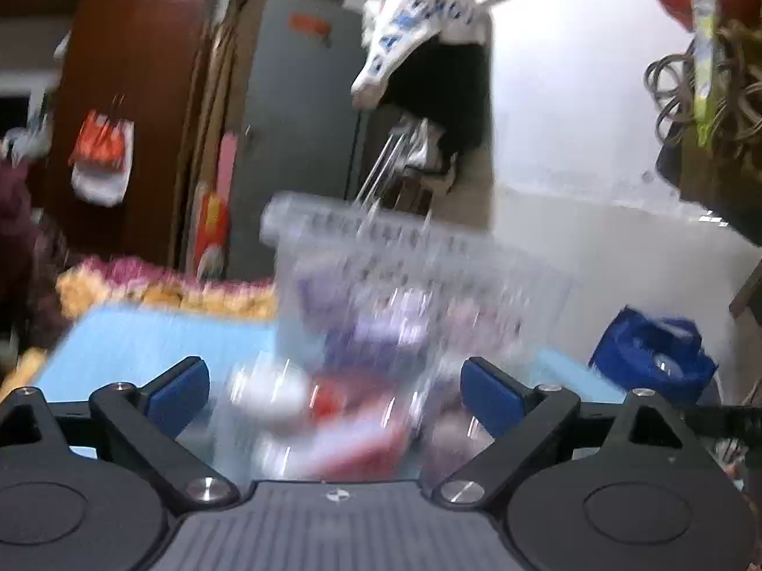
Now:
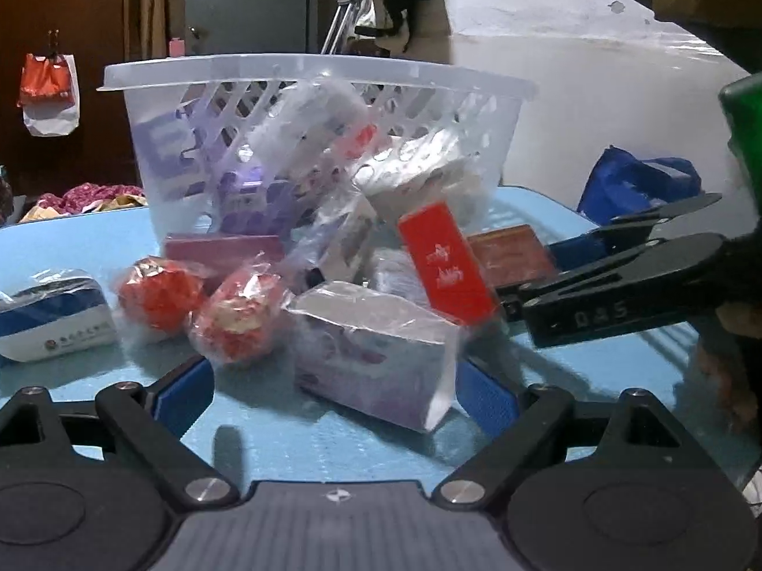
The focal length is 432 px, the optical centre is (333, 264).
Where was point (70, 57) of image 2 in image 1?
[130, 125]
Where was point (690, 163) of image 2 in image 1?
[693, 323]
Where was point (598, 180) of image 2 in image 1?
[611, 338]
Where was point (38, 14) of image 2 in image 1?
[108, 76]
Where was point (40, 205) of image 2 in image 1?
[86, 265]
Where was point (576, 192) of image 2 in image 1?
[590, 346]
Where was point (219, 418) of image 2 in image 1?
hidden
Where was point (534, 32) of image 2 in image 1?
[571, 193]
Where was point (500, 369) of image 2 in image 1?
hidden
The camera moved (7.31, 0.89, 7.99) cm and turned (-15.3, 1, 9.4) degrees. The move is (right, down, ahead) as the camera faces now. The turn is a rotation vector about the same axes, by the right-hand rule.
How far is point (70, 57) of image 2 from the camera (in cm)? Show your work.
Match in image 1: (130, 125)
Lens distortion: too large to triangulate
Depth ≈ 173.2 cm
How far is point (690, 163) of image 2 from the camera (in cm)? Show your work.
Match in image 1: (693, 323)
Lens distortion: too large to triangulate
Depth ≈ 53.1 cm
